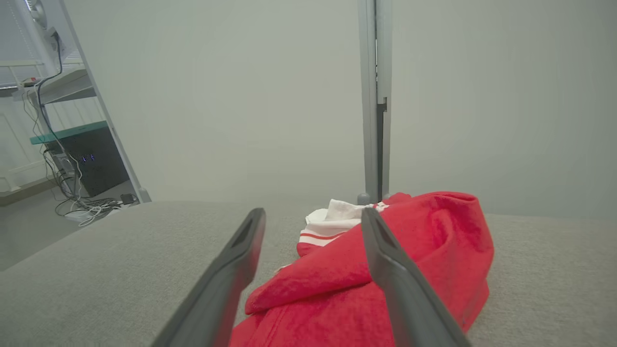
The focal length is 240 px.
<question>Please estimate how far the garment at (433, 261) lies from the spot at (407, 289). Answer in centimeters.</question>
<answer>The distance is about 11.7 cm.</answer>
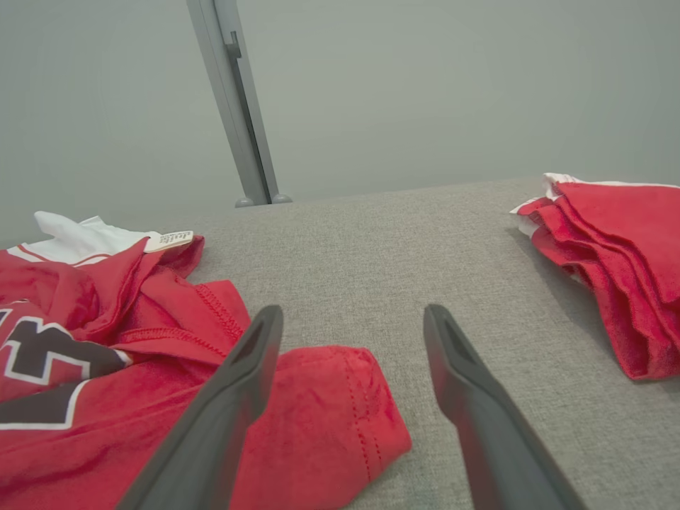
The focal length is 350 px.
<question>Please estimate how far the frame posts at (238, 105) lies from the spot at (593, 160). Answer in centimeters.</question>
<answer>The distance is about 66.0 cm.</answer>
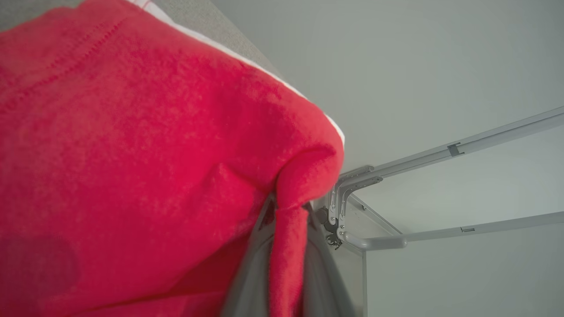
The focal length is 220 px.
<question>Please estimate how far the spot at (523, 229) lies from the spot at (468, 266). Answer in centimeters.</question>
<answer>The distance is about 16.9 cm.</answer>
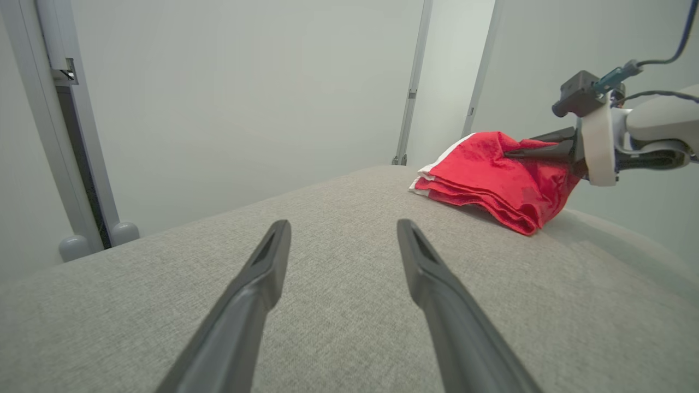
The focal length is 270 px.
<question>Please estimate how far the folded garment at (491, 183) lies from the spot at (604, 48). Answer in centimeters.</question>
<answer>The distance is about 72.2 cm.</answer>
